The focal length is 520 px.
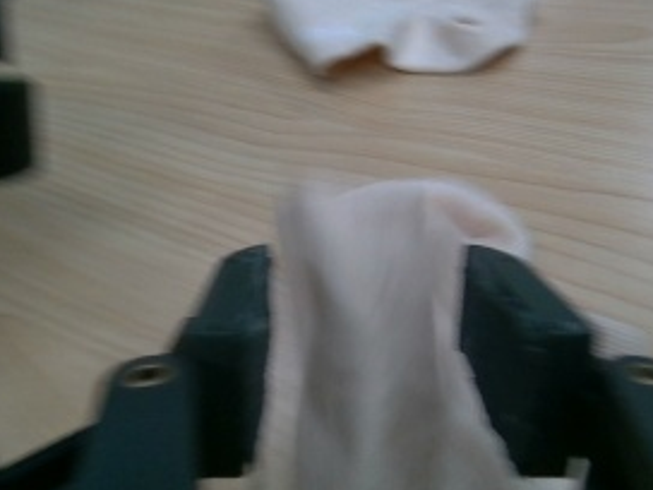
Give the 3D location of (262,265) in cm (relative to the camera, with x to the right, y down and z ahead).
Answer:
(-1.2, 0.4, 9.6)

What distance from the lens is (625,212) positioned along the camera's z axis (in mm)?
156

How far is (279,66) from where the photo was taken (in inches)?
9.79

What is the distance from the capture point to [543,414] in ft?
0.24

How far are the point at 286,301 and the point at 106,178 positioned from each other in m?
0.11

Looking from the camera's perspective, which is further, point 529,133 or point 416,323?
point 529,133

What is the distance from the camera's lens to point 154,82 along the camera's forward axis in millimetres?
261

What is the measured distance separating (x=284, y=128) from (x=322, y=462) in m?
0.15

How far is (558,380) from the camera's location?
7.1cm

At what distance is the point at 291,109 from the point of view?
223 mm

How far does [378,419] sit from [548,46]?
18.4 cm

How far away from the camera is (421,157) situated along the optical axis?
188mm

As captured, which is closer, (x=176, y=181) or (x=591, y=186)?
(x=591, y=186)

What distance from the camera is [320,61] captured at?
220 mm

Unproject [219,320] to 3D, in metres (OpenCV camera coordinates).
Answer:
(-0.015, 0.011, 0.074)

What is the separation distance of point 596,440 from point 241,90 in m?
0.21

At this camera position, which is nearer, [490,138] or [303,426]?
[303,426]

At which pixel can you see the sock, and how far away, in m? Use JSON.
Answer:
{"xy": [375, 368], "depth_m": 0.117}
